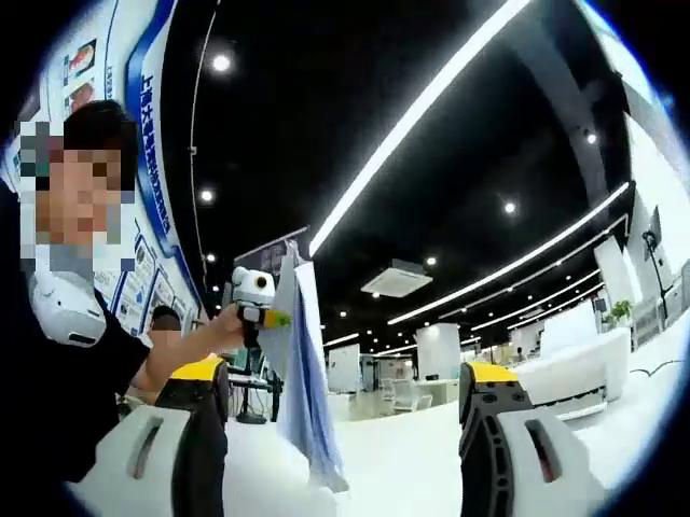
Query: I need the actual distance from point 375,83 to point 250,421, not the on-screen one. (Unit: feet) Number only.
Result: 7.8
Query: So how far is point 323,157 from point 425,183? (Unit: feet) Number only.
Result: 4.0
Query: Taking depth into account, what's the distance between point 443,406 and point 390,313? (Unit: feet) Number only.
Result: 15.7
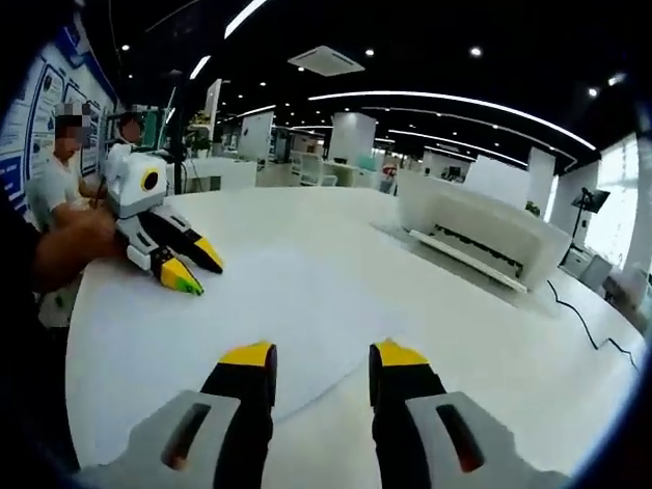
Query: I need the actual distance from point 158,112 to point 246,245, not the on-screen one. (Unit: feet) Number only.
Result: 5.2
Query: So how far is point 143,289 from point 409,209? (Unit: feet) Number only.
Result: 1.7
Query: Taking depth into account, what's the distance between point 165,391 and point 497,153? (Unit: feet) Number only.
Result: 22.1
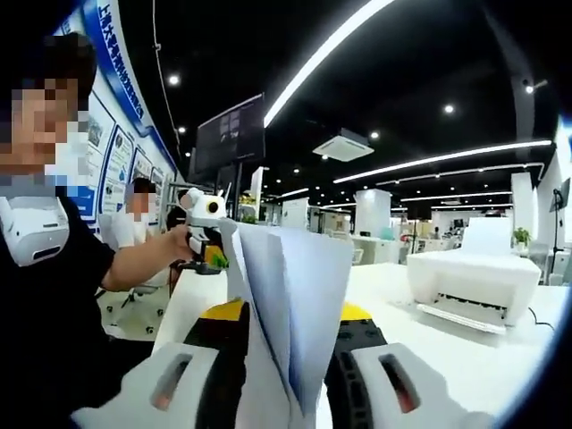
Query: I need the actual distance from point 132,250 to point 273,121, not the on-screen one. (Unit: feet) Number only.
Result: 10.0
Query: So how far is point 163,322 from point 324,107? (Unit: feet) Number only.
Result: 10.8
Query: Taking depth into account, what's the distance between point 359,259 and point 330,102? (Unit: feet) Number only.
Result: 9.2
